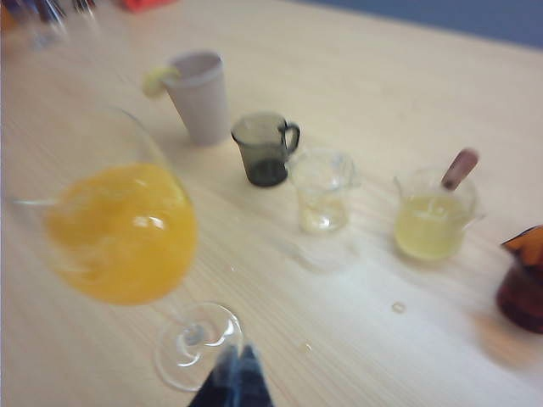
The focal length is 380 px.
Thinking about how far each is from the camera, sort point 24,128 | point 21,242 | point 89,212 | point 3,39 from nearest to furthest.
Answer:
1. point 89,212
2. point 21,242
3. point 24,128
4. point 3,39

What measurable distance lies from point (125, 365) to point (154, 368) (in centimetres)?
2.6

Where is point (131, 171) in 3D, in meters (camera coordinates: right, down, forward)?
(-0.078, -0.016, 0.206)

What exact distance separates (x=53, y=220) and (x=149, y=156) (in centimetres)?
31.9

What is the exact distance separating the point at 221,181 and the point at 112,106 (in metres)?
0.270

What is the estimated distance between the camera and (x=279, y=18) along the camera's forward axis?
2.409 ft

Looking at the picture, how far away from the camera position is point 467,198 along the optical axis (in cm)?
37.0

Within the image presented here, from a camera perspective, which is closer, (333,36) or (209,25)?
(333,36)

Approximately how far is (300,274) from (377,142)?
0.658 feet

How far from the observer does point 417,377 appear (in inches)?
11.02

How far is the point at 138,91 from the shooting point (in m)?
0.616

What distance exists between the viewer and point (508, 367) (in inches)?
10.88

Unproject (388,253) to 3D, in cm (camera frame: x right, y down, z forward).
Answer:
(10.2, 4.7, 35.3)

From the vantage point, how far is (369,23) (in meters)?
0.670

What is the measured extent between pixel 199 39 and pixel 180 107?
1.086 ft

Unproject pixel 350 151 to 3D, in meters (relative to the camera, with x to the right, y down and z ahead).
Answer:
(0.088, -0.060, 0.453)

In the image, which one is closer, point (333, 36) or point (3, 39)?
point (333, 36)

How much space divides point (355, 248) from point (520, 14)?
43.2cm

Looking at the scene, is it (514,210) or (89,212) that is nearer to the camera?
(89,212)

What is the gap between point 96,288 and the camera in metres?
0.184

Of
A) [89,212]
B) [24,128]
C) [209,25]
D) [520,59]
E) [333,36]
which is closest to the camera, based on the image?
[89,212]

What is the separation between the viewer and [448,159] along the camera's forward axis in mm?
423

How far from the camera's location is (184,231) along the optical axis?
0.631 feet
